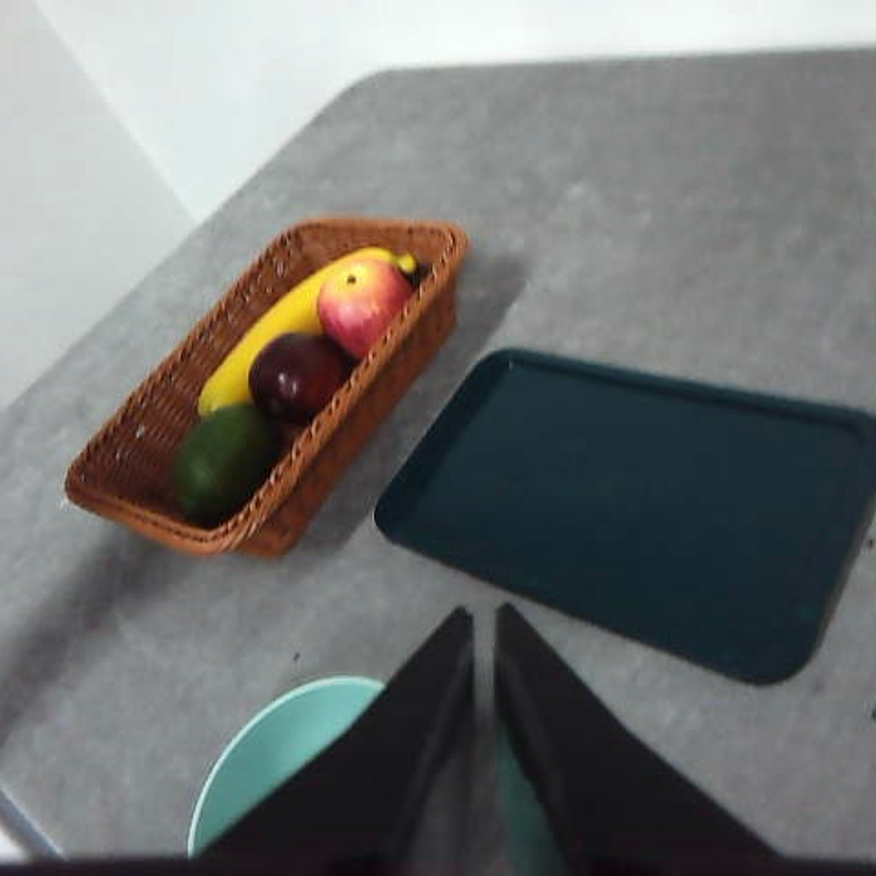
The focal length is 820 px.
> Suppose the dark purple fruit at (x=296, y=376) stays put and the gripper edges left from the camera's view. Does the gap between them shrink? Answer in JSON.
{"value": "yes"}
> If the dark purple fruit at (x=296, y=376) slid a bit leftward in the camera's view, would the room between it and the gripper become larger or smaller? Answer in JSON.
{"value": "larger"}
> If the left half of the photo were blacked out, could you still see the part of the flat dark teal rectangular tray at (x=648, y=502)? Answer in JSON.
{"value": "yes"}
